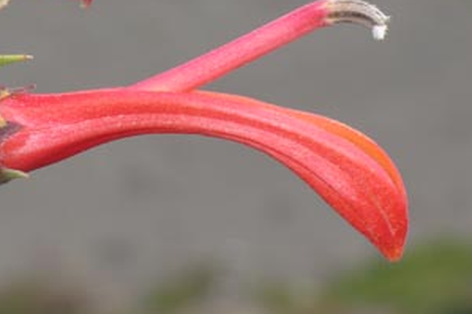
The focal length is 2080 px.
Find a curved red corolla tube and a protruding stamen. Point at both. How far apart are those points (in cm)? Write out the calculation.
Curved red corolla tube: at (183, 109), depth ≈ 17.6 cm
Protruding stamen: at (265, 43), depth ≈ 18.2 cm
Offset in the image plane ≈ 0.9 cm
Depth offset = 18.2 - 17.6 = 0.6 cm
Distance = sqrt(offset in the image plane^2 + depth offset^2) = sqrt(0.9^2 + 0.6^2) = 1.1 cm
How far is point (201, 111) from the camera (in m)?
0.18
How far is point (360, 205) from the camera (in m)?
0.17
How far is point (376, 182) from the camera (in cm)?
17.0
